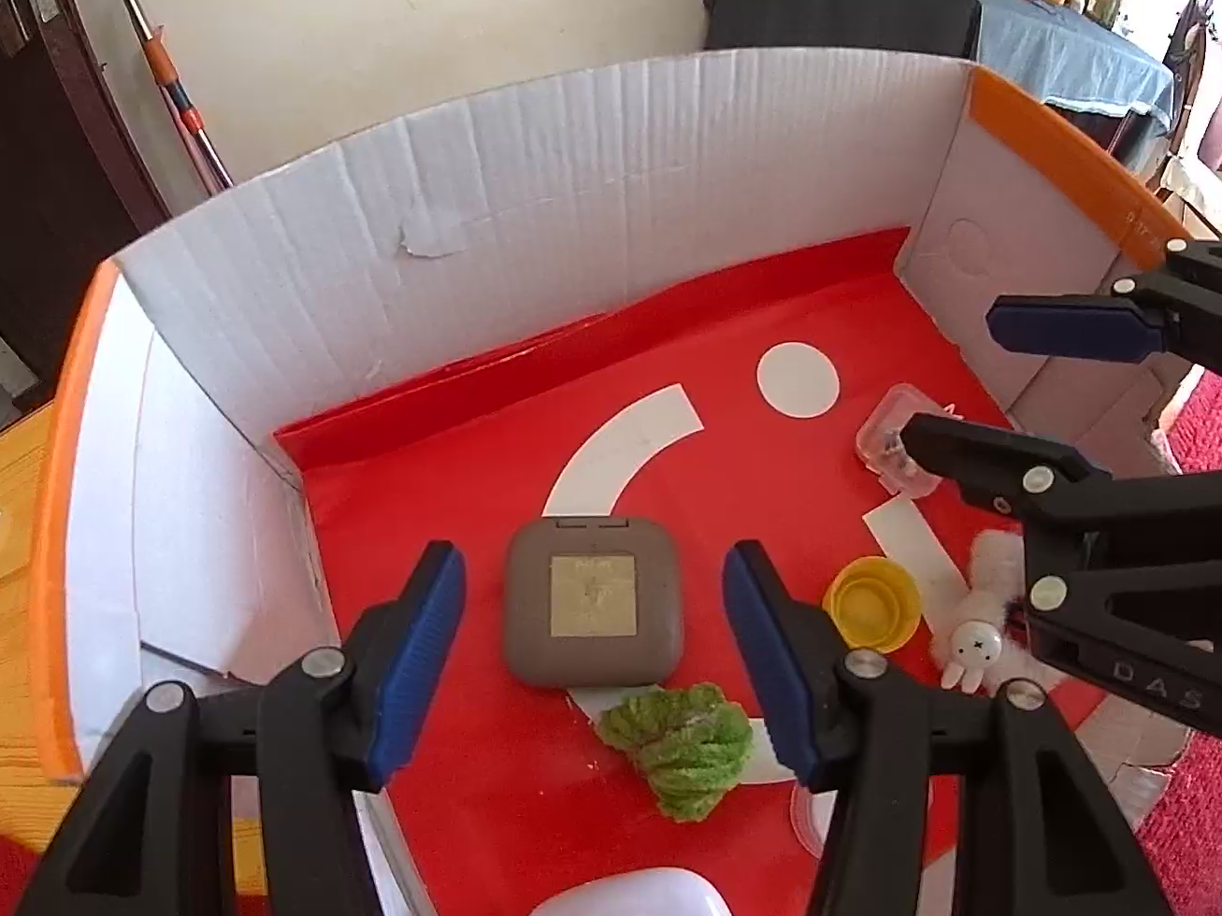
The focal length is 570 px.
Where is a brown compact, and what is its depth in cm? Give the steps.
Location: (589, 587)
Opposite edges: (504, 601), (681, 601)
Size in the image = 681 - 504 = 177 px
Actual size ~ 4.7 cm
Depth = focal length * actual size / size in the image = 570 * 4.7 / 177 = 15.1 cm
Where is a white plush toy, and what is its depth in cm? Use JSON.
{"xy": [973, 655], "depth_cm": 12.5}
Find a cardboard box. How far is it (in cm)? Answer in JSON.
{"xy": [459, 229], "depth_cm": 14.2}
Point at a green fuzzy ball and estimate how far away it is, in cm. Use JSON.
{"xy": [687, 743], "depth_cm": 11.6}
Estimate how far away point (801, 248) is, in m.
0.198
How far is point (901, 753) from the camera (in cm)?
5.4
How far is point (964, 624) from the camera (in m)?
0.133
